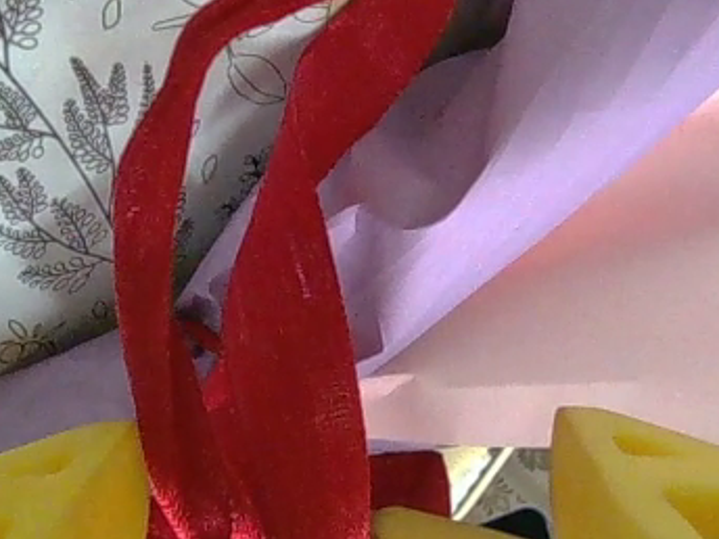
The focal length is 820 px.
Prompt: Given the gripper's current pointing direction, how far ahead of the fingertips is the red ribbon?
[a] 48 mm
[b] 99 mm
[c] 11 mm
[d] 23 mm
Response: c

